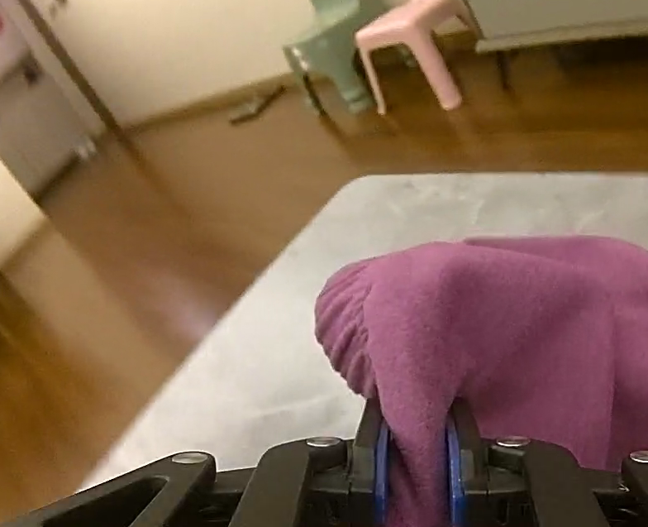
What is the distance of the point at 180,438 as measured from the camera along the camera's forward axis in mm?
446

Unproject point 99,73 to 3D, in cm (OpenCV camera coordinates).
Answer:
(-167.1, -136.7, 416.0)

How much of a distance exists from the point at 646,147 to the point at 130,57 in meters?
3.37

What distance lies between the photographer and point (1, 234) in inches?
146.73

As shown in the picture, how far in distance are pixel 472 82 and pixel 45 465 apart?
5.630 feet

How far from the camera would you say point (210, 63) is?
311.6 centimetres

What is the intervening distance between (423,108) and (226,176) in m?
0.93

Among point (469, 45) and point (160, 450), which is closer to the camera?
point (160, 450)

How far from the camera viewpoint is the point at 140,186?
3218mm

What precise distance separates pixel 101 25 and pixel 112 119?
3.227 feet

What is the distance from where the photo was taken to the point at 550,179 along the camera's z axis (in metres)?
0.42

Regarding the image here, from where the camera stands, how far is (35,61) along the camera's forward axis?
4524mm

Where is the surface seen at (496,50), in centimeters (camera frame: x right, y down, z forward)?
(44.4, -57.2, 153.6)

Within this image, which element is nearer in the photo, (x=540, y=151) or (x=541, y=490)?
(x=541, y=490)

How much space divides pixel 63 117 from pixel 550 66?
4.18 metres

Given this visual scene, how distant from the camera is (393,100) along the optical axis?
2.06 m

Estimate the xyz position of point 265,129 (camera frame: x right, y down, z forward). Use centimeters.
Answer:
(-26.1, -57.7, 263.7)

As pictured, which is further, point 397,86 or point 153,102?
point 153,102

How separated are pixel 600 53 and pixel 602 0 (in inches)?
15.03

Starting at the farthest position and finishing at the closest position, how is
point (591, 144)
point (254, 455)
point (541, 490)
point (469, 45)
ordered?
point (469, 45) > point (591, 144) > point (254, 455) > point (541, 490)

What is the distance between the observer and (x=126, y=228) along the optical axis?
278.7 centimetres

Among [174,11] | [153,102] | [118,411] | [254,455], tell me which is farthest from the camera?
[153,102]

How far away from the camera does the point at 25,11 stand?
13.895ft
